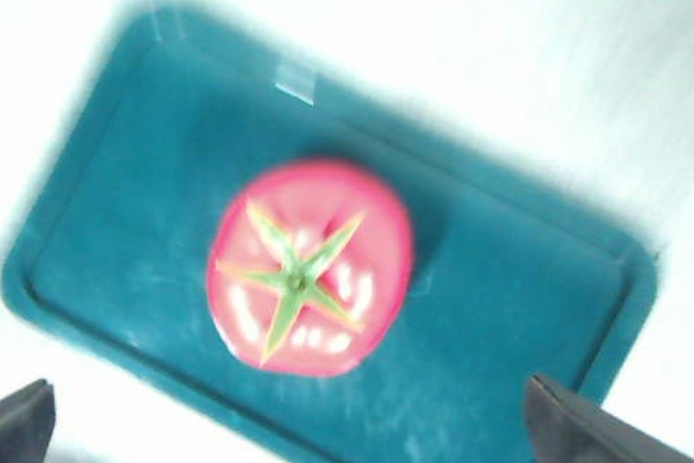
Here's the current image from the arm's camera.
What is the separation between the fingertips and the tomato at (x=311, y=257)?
9.4 centimetres
